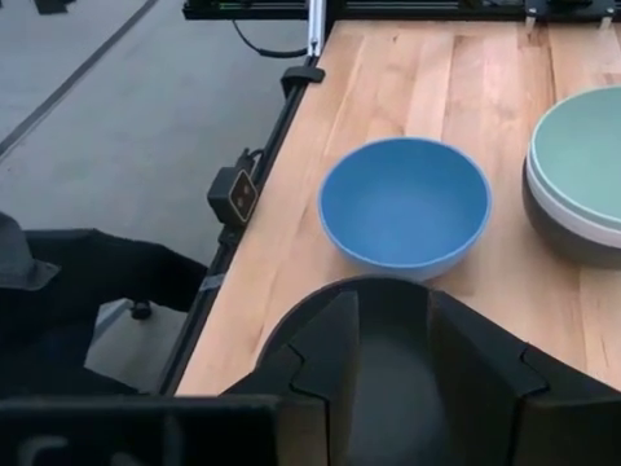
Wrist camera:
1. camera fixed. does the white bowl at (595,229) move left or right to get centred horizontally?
left
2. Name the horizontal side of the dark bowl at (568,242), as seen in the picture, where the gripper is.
left
